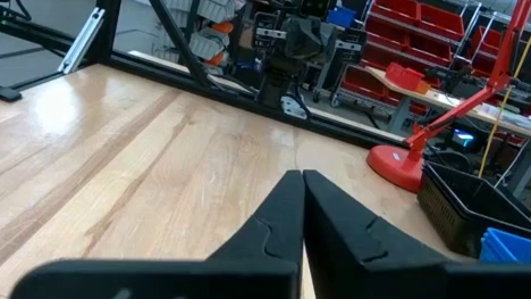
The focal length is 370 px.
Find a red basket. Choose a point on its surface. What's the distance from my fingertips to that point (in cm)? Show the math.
Where the fingertips would meet: pixel (301, 185), depth ≈ 10.9 cm
Red basket: pixel (440, 22), depth ≈ 361.9 cm
Forward = object depth − fingertip depth = 361.9 − 10.9 = 351.0 cm
Right of the fingertips ≈ 171.9 cm
Down from the fingertips ≈ -101.0 cm
Distance = √(forward² + right² + down²) = √(351.0² + 171.9² + (-101.0)²) = 403.7 cm
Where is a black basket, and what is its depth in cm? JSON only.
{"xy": [448, 192], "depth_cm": 49.8}
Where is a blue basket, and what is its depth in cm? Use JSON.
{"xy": [506, 248], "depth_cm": 37.1}
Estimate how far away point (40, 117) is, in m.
0.466
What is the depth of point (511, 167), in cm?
303.4
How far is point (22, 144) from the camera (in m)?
0.401
